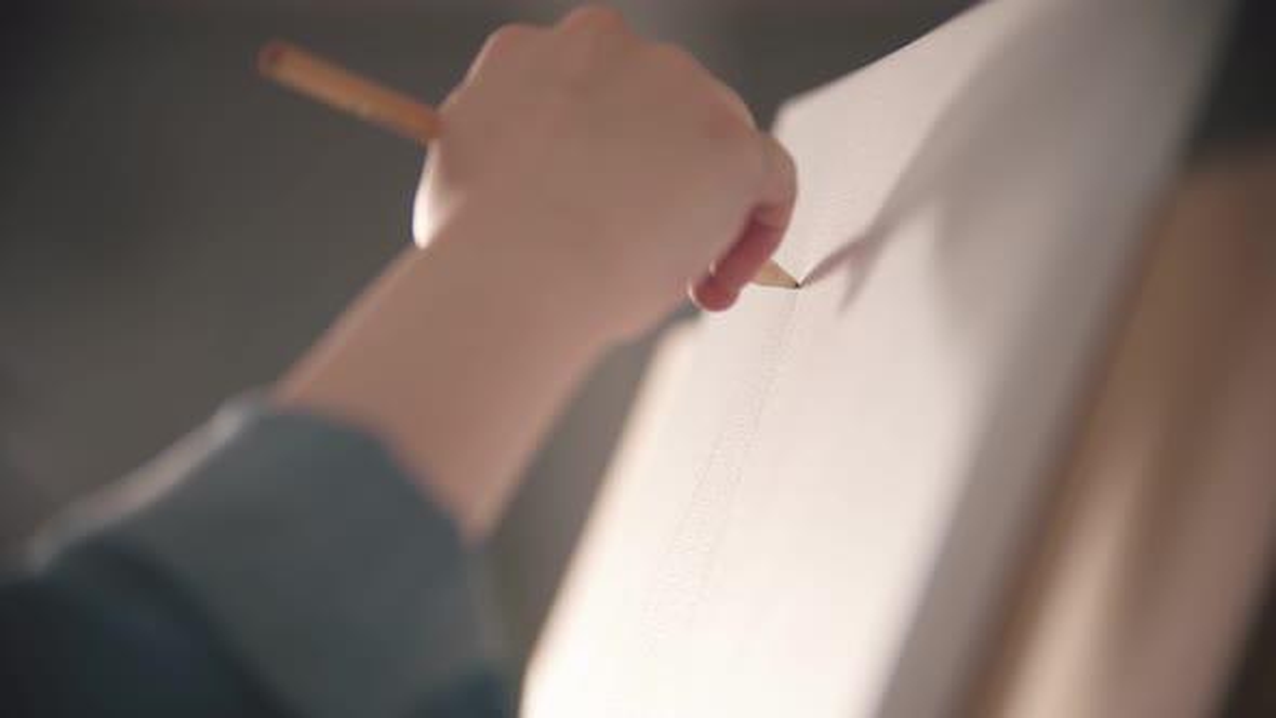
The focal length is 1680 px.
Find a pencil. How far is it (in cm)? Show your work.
Location: (392, 109)
Endpoints: (262, 52), (794, 286)
Apparent size = √((794 - 262)² + (286 - 52)²) = 581 px
True size ≈ 15.5 cm
Depth = focal length · true size / apparent size = 1680 · 15.5 / 581 = 44.8 cm
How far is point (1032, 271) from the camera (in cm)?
46.3
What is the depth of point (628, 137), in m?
0.443
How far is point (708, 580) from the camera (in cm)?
55.5
